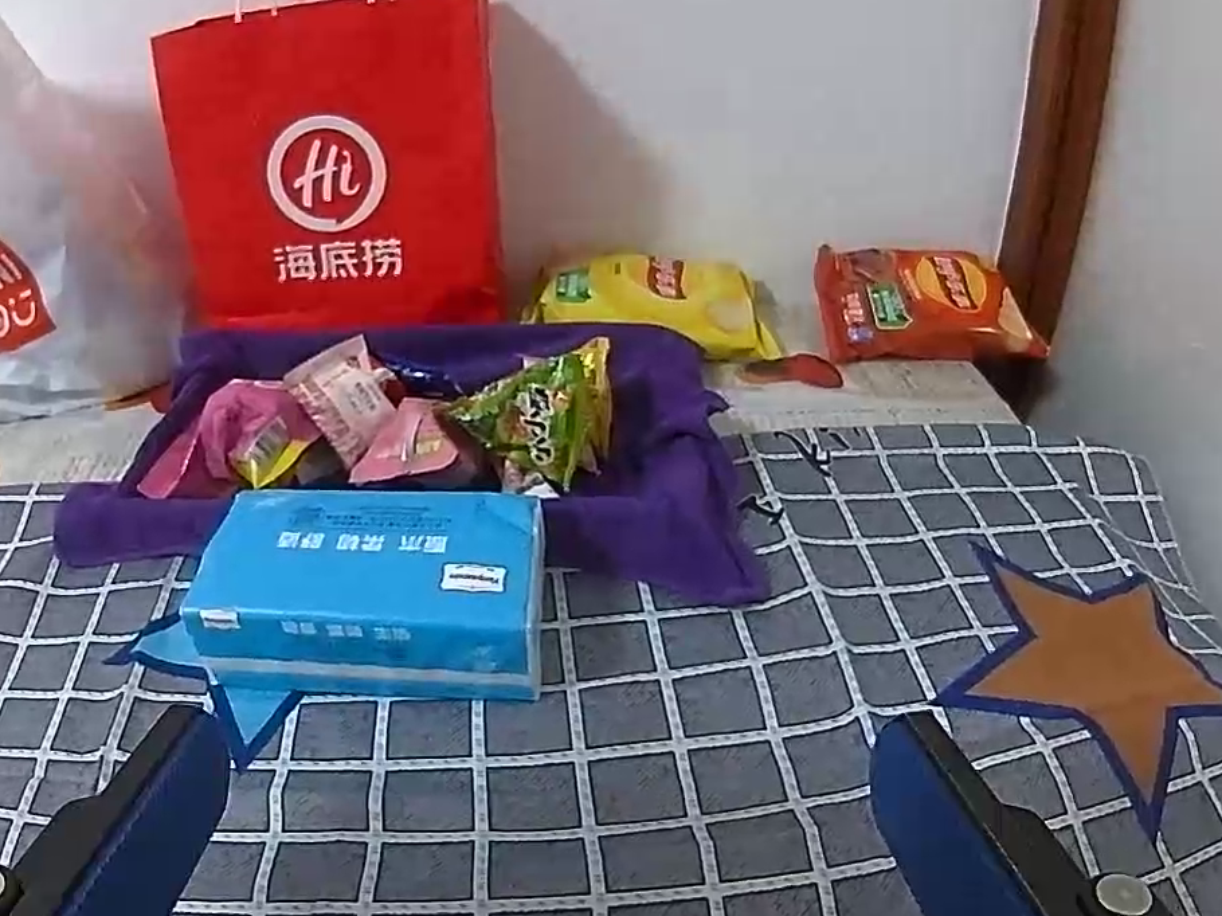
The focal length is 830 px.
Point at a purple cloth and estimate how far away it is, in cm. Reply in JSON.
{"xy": [657, 515], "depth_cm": 41.1}
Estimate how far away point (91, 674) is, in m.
0.370
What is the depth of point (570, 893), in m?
0.280
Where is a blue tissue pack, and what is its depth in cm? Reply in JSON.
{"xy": [375, 595], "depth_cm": 33.9}
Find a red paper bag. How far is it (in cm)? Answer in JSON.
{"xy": [335, 159], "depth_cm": 51.7}
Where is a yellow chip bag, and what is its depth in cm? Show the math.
Position in the image: (657, 293)
Edge pixels: (542, 273), (768, 322)
Apparent size = sqrt((768 - 542)**2 + (322 - 273)**2) = 231 px
Physical size ~ 17.7 cm
Depth = focal length * physical size / apparent size = 830 * 17.7 / 231 = 63.6 cm
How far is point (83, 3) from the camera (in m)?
0.506
